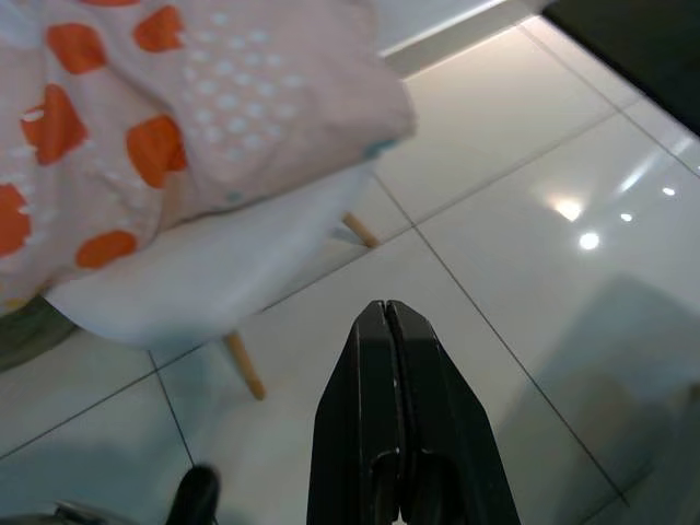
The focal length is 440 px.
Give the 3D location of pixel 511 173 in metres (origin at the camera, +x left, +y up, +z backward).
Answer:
(-0.376, 0.196, -1.034)

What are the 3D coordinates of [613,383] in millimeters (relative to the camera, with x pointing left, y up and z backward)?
(-495, -237, -831)

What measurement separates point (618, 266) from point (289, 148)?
29.60 inches

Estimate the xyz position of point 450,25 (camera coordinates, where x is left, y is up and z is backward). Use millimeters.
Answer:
(-257, 598, -1139)

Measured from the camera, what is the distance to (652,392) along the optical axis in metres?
0.83

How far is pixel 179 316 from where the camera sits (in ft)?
1.52

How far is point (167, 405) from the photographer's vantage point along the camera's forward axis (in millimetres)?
865

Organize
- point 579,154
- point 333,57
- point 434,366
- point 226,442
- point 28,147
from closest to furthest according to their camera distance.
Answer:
point 434,366 → point 28,147 → point 333,57 → point 226,442 → point 579,154

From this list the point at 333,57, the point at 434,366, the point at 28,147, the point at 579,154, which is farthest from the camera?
the point at 579,154

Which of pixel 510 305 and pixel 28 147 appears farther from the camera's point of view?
pixel 510 305

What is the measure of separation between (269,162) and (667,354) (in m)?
0.83

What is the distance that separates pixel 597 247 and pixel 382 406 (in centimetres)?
99.3

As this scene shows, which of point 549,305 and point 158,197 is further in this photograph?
point 549,305

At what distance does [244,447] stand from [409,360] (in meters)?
0.83

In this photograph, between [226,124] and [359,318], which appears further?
[226,124]

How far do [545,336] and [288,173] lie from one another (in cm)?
62.0

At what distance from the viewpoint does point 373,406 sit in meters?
0.07

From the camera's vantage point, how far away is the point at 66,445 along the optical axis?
850mm

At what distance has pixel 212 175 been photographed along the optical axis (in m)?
0.47

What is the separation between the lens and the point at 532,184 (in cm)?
101.2

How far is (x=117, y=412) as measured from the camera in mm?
866

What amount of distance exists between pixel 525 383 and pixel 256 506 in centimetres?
53.8

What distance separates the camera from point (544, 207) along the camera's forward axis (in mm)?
980
